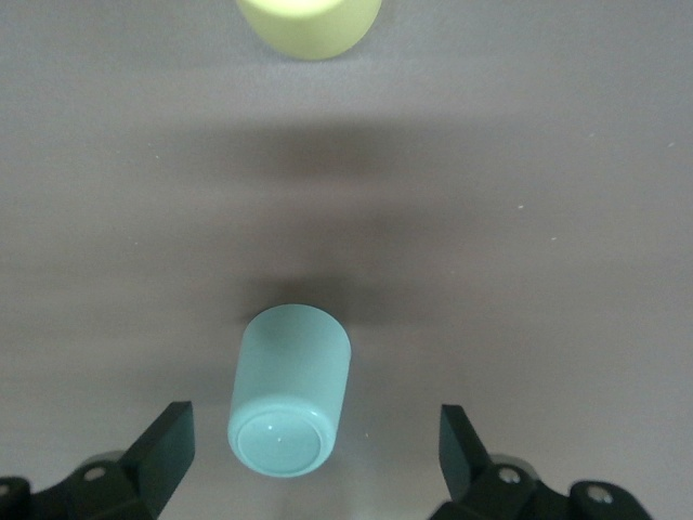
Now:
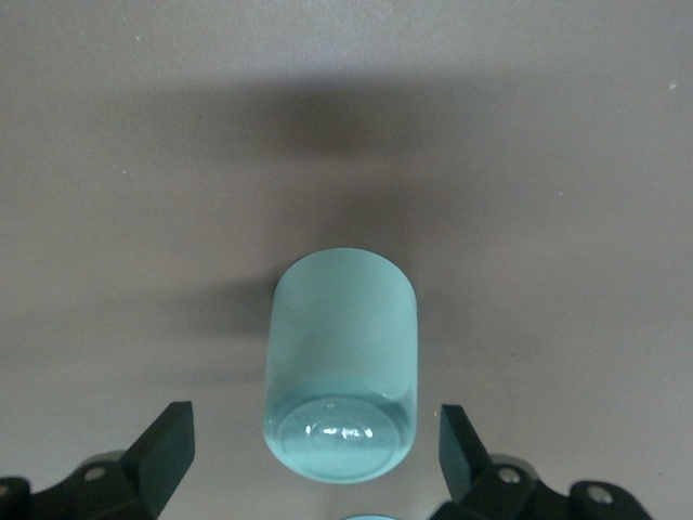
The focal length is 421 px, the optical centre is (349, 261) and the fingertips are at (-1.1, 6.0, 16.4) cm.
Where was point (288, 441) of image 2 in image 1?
[245, 443]
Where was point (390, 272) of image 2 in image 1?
[330, 323]
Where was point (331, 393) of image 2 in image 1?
[278, 409]
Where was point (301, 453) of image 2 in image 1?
[254, 452]
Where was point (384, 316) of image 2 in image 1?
[322, 356]
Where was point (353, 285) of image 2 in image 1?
[301, 332]
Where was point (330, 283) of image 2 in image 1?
[285, 330]
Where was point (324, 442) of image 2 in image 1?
[271, 444]
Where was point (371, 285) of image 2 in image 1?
[315, 332]
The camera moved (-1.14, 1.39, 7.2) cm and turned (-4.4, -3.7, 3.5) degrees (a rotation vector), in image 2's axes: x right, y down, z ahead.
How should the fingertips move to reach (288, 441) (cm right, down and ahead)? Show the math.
Match in image 1: (245, 443)
Lens distortion: small
Corrected for the turn = (245, 443) rotated by (4.4, 3.7, -3.5) degrees = (286, 409)
Disparity in y = 409 − 441 = -32 px
Pixels from centre = 409 − 261 = 148 px
Depth = (focal length × move down − pixels from centre × move ahead) ÷ disparity = (421 × 1.39 − 148 × 7.2) ÷ (-32) = (585.19 − 1065.6) ÷ (-32) = -480.41 ÷ (-32) = 15.0 cm
Right of the camera = (x − centre x) × depth ÷ focal length = (288 − 349) × 15.0 ÷ 421 = -2.2 cm
Down from the camera = (y − centre y) × depth ÷ focal length = (441 − 261) × 15.0 ÷ 421 = 6.4 cm
From the fingertips = (right, down, depth) − fingertips = (-2.2, 6.4, 15.0) − (-1.1, 6.0, 16.4) = (-1.1, 0.4, -1.4) cm
If I closed now, would that point be between the fingertips? yes
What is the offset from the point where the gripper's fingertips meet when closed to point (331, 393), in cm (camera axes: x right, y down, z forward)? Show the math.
Match in image 1: (278, 409)
Lens distortion: small
Corrected for the turn = (278, 409) rotated by (4.4, 3.7, -3.5) degrees = (315, 376)
Disparity in y = 376 − 393 = -17 px
Pixels from centre = 376 − 261 = 115 px
Depth = (focal length × move down − pixels from centre × move ahead) ÷ disparity = (421 × 1.39 − 115 × 7.2) ÷ (-17) = (585.19 − 828) ÷ (-17) = -242.81 ÷ (-17) = 14.3 cm
Right of the camera = (x − centre x) × depth ÷ focal length = (331 − 349) × 14.3 ÷ 421 = -0.6 cm
Down from the camera = (y − centre y) × depth ÷ focal length = (393 − 261) × 14.3 ÷ 421 = 4.5 cm
From the fingertips = (right, down, depth) − fingertips = (-0.6, 4.5, 14.3) − (-1.1, 6.0, 16.4) = (0.5, -1.5, -2.1) cm
If I closed now, would that point be between the fingertips? maybe
